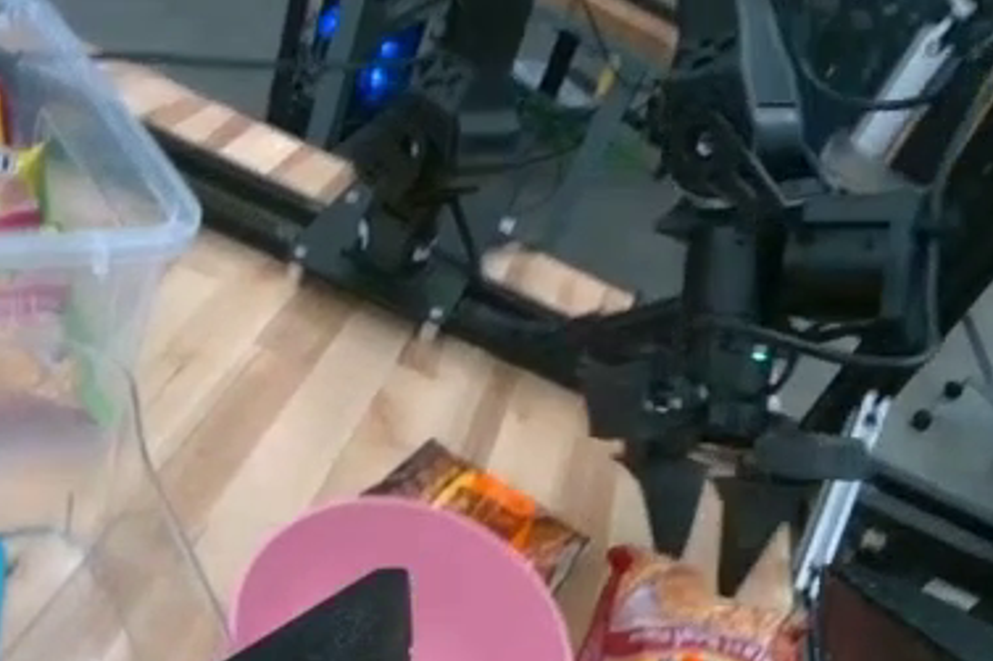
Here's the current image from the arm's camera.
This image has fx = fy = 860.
[request] Which way to the packet at column 665, row 630 from the tool tip, left or right? Reply in plain English.
[reply] Pretty sure it's right.
[request] How far ahead, along the approach direction, is the packet at column 665, row 630 from the gripper fingers? Reply in plain English.
[reply] 307 mm along the approach axis.
[request] How far is the packet at column 665, row 630 displaced vertically from the end effector's aim, in the end effector frame? Reply in plain English.
[reply] About 192 mm down.
